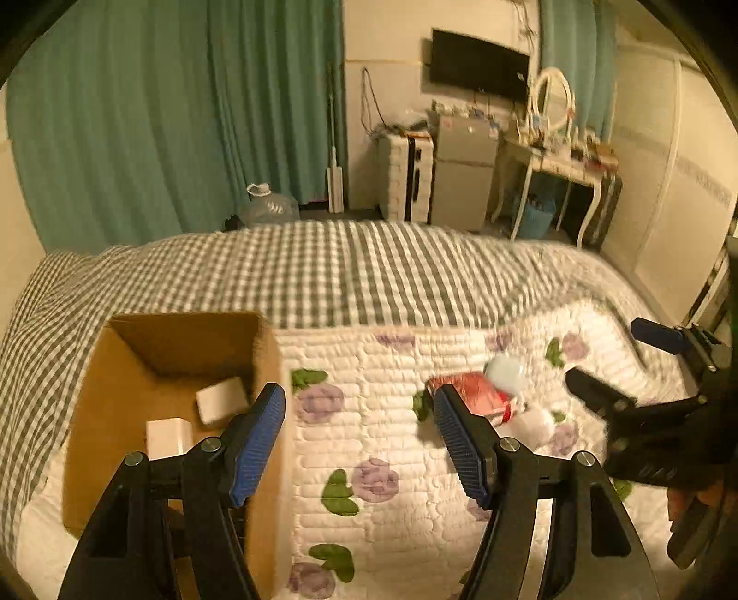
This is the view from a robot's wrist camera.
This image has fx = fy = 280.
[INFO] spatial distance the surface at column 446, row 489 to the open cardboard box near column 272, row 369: 0.195 meters
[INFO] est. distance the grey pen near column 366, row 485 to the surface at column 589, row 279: No grey pen in this image
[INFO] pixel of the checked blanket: column 323, row 273
